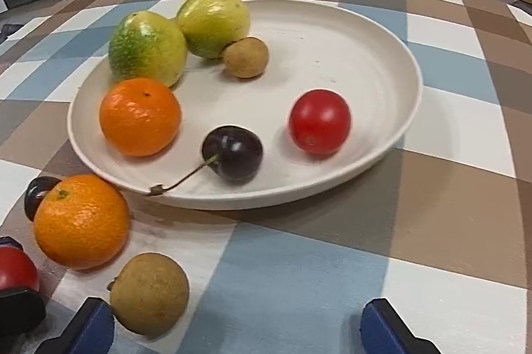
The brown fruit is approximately 26 mm in width.
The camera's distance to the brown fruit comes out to 114 mm.
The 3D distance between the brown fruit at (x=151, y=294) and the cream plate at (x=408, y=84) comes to 159 mm.
